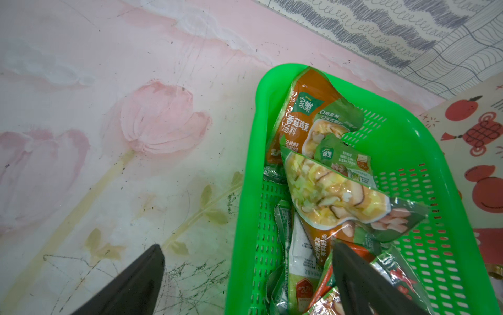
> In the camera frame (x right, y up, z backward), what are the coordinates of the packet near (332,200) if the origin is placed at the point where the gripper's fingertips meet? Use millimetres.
(83, 7, -78)
